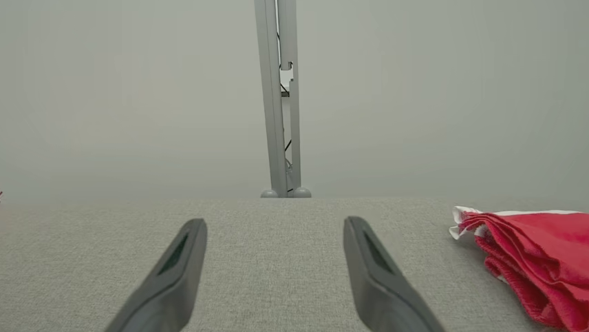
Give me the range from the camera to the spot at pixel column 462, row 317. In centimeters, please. 24.3 cm
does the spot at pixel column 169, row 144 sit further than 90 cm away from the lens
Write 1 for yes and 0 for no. 0
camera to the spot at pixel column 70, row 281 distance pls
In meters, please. 0.280 m
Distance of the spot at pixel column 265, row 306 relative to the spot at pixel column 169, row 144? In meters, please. 0.542 m
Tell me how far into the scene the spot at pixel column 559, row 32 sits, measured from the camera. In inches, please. 23.5 in
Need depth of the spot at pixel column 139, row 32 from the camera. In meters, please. 0.622 m
